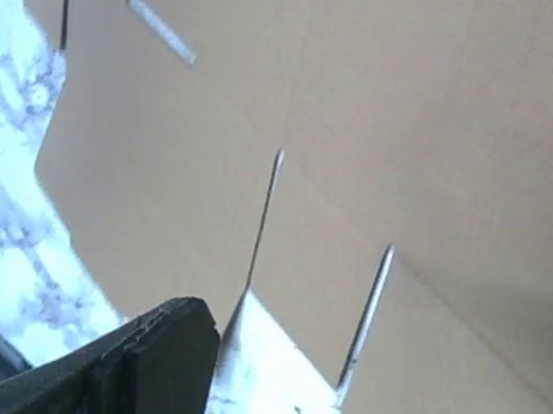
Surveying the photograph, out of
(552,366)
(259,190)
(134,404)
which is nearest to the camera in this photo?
(134,404)

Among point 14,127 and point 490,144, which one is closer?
point 490,144

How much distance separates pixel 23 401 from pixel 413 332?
129mm

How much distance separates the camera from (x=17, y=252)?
0.541 meters

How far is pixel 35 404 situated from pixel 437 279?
0.122 m

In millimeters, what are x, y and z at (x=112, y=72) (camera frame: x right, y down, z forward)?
(-70, -60, 357)

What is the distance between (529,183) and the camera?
164mm

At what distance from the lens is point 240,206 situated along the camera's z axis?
0.279 metres

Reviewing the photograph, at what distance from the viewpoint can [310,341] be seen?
25.4 cm

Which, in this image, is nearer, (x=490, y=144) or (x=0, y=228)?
(x=490, y=144)

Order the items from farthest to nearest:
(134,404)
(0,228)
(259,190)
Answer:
(0,228)
(259,190)
(134,404)

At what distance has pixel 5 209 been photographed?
21.62 inches

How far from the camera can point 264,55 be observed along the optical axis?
250 mm

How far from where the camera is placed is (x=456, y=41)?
177 mm

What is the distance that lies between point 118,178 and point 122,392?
263mm

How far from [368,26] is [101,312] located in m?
0.271

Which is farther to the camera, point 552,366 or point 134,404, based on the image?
point 552,366

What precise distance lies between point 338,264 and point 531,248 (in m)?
0.078

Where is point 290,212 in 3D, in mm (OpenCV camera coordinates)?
(6, 2, 252)

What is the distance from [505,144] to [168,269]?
202 mm

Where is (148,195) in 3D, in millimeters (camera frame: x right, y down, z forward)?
(-53, -5, 346)

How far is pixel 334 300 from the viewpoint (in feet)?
0.782

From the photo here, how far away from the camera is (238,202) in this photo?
0.280 m
